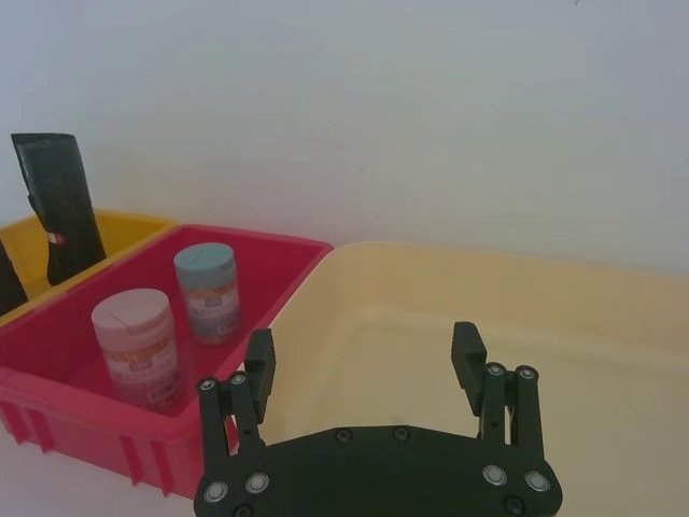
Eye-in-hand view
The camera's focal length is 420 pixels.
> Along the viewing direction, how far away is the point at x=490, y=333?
39.0 cm
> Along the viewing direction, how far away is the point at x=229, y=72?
41.5 cm
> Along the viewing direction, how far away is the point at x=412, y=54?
34.9 cm
